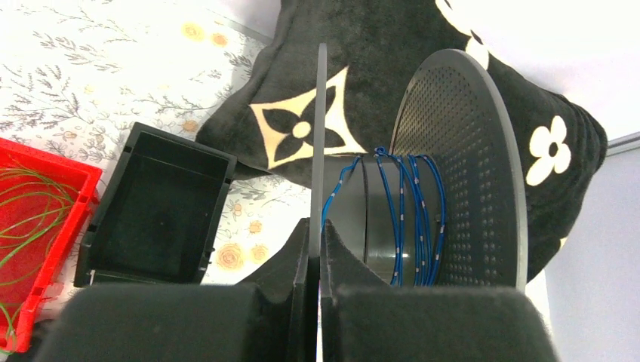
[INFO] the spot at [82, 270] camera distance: 323 mm
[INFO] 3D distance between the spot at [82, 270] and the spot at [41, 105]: 216 mm
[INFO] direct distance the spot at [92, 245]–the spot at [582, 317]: 951 mm
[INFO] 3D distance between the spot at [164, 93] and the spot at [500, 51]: 557 mm
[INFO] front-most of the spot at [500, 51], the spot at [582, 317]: The spot at [500, 51]
